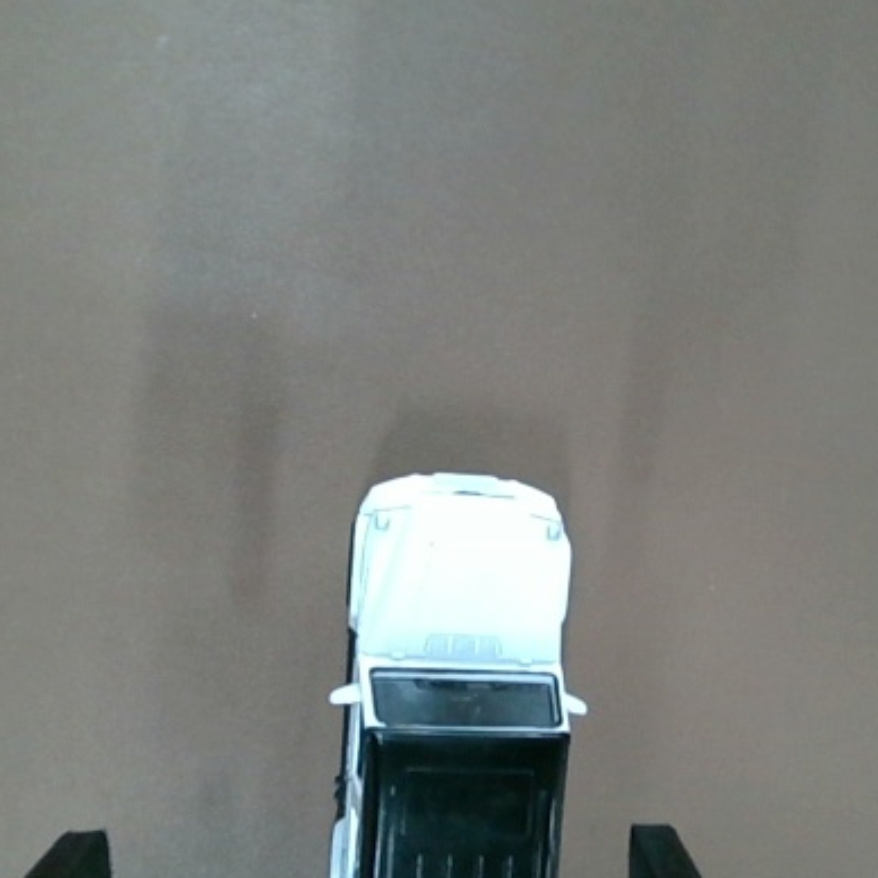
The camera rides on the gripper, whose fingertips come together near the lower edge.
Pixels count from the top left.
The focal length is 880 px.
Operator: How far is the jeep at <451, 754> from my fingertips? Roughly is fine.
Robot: ~2 cm
